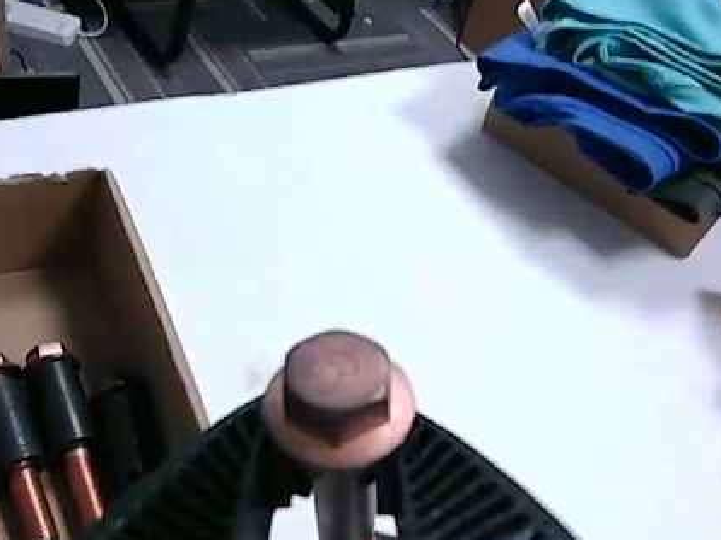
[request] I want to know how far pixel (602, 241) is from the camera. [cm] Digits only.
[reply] 42.3
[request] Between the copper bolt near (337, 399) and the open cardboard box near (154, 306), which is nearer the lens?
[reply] copper bolt
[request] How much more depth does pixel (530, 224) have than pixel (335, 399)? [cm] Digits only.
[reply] 31.0
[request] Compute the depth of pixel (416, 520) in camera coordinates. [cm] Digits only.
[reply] 9.8
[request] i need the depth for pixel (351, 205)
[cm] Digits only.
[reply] 38.8
